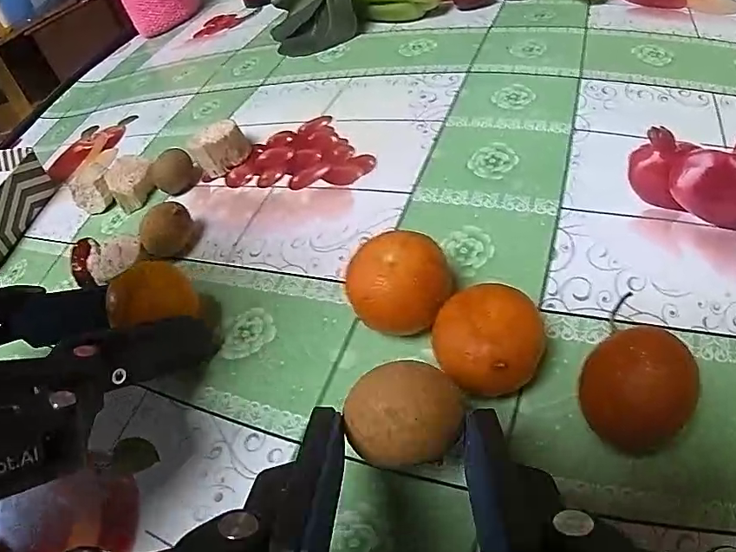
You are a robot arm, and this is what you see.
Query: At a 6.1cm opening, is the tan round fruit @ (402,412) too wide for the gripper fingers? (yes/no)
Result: no
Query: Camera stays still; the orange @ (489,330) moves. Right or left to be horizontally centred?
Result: left
